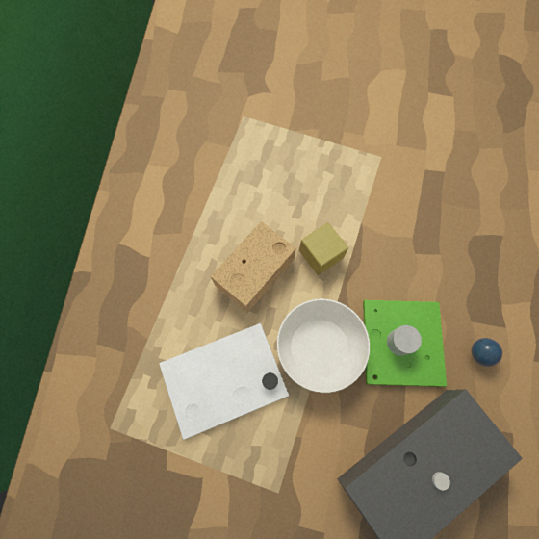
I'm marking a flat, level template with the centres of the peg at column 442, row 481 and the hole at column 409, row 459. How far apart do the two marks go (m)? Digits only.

0.044

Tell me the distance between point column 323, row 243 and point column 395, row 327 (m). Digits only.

0.172

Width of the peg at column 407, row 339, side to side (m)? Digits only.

0.040

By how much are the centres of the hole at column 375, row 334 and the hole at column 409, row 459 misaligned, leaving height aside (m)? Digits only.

0.171

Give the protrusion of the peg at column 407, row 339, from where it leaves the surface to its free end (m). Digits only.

0.038

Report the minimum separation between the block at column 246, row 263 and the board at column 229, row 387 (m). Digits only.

0.025

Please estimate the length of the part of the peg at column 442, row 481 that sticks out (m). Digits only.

0.008

